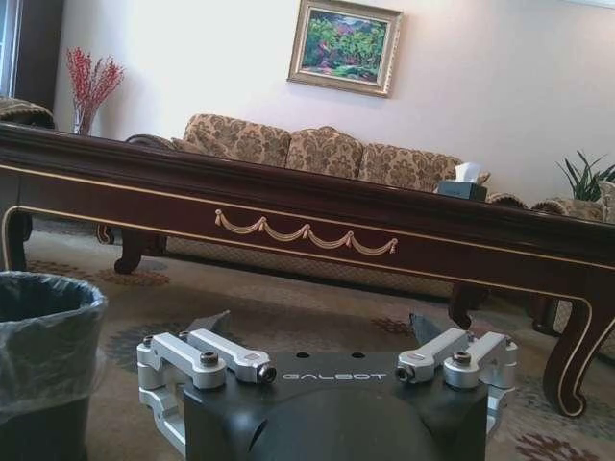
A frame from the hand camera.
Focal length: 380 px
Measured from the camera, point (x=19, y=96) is 8.5 feet away.
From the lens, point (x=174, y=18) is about 9.5 feet away.
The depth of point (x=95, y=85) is 9.2 feet.
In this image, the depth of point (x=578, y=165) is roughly 9.6 feet.
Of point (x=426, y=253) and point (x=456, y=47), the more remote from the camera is point (x=456, y=47).
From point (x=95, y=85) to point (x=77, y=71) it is 0.5 feet.
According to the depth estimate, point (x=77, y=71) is 8.8 feet from the camera.
